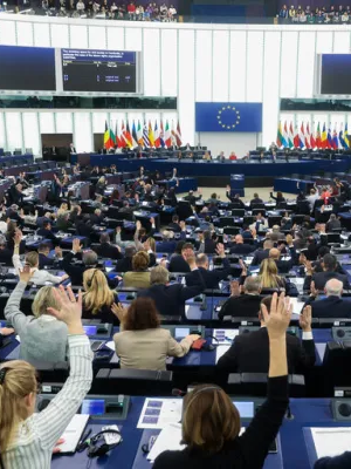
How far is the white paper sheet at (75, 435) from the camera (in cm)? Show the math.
Opposite edges: (81, 413), (63, 453)
Physical size: about 26.7 cm
Size in the image = sqrt((81 - 63)^2 + (453 - 413)^2) = 44 px
Focal length: about 540 px
Depth = focal length * physical size / size in the image = 540 * 26.7 / 44 = 327.7 cm
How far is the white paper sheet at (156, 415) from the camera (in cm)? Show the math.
Opposite edges: (140, 413), (181, 413)
Physical size: about 27.8 cm
Size in the image = 181 - 140 = 41 px
Depth = focal length * physical size / size in the image = 540 * 27.8 / 41 = 366.1 cm
